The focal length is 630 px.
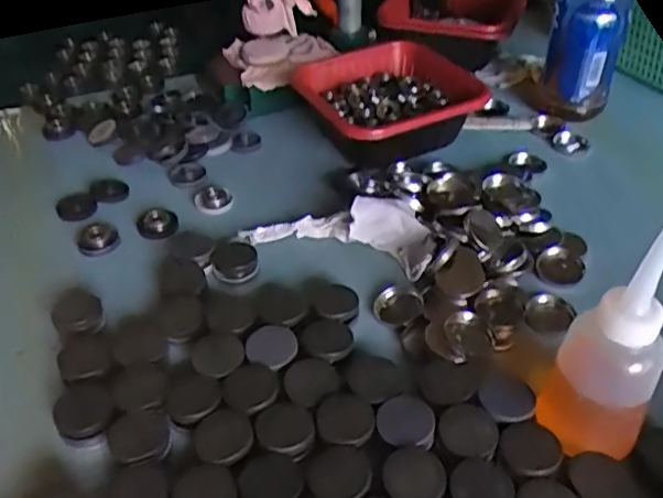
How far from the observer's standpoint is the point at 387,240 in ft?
1.562

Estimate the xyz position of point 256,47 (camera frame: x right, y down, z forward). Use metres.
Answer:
(-0.077, -0.206, 0.642)

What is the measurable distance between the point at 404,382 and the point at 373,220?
0.137 m

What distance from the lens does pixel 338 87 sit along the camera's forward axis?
0.599m

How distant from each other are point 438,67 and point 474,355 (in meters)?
0.309

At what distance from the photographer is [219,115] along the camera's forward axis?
1.955 feet

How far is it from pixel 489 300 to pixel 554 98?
0.946ft

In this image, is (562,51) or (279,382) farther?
(562,51)

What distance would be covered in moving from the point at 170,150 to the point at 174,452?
30.0 cm

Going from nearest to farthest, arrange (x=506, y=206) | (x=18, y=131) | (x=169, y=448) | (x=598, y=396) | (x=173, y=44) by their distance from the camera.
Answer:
(x=598, y=396), (x=169, y=448), (x=506, y=206), (x=173, y=44), (x=18, y=131)

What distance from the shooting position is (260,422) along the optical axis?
0.354 metres

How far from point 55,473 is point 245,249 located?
205 millimetres

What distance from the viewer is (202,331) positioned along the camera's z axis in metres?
0.413

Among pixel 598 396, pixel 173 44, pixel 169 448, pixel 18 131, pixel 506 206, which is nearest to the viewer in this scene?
pixel 598 396

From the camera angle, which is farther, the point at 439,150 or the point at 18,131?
the point at 18,131

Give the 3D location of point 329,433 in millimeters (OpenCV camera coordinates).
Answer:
(-1, 103, 351)

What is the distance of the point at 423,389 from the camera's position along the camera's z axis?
37.2cm

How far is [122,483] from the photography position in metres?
0.329

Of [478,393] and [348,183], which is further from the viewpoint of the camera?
[348,183]

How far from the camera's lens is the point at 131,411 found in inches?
14.40

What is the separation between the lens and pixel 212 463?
13.19 inches

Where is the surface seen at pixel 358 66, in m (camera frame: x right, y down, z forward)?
(0.026, -0.176, 0.606)

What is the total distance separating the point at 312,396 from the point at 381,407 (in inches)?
1.61
